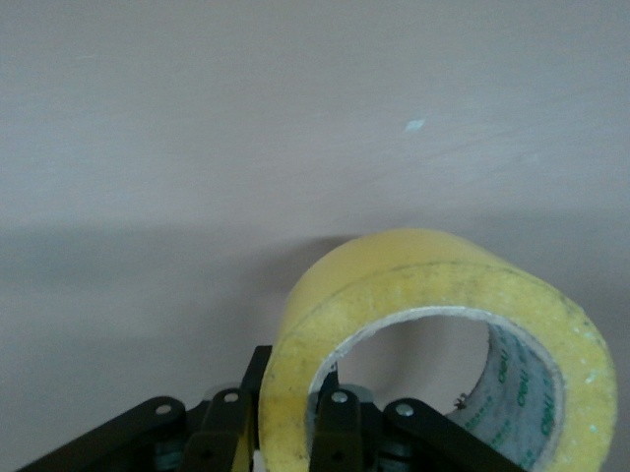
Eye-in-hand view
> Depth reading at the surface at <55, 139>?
About 19.0 centimetres.
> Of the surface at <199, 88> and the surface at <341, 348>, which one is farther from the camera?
The surface at <199, 88>.
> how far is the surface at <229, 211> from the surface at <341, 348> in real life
About 11.0 centimetres.
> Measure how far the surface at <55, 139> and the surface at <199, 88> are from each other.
About 7.6 centimetres.
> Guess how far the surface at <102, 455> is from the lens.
About 9.3 centimetres.
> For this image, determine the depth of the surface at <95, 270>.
About 19.8 centimetres.
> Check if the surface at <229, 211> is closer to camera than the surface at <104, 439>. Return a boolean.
False
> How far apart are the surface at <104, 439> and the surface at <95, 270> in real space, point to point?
About 12.2 centimetres.
